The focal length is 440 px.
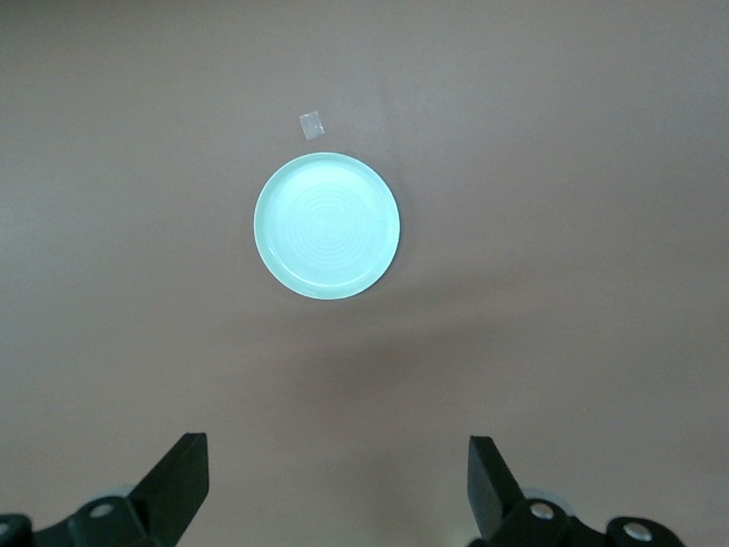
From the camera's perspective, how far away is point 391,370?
0.597 meters

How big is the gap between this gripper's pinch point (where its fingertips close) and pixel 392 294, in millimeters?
420

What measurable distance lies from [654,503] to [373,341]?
1.502 feet

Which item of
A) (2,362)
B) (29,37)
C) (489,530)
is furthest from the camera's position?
(2,362)

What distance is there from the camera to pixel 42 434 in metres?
0.641

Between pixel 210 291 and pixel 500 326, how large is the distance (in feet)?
1.274

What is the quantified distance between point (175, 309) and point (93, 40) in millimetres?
345

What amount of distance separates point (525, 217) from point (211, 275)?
41.4 centimetres

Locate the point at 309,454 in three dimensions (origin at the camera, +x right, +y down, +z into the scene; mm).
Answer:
(-84, 250, 625)

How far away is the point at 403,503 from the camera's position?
63.2cm

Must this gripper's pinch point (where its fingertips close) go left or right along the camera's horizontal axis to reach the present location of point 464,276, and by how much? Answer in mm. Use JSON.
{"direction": "right", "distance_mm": 135}

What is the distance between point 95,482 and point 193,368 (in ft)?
0.802

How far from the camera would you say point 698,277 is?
556 mm

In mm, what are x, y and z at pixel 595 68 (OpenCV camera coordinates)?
(268, -248, 517)

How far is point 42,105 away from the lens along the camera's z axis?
0.551 meters

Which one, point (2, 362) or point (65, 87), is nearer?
point (65, 87)

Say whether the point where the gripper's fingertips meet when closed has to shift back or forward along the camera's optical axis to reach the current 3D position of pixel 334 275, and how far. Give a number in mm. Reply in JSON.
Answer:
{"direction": "forward", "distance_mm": 413}

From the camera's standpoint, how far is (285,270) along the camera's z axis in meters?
0.576

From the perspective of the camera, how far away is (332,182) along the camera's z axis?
0.556 meters

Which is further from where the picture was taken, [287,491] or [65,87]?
[287,491]

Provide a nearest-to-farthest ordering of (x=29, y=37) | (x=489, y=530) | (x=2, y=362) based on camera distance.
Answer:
(x=489, y=530)
(x=29, y=37)
(x=2, y=362)

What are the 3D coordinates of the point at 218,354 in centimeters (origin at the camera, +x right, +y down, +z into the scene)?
(-20.6, 10.5, 60.5)

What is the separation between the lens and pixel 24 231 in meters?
0.584

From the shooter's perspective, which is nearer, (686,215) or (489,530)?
(489,530)

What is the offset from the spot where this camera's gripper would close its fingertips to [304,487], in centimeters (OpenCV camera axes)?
(-8.1, 24.0, 47.2)

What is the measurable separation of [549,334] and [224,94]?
0.514 metres

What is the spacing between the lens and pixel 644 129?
0.528 metres
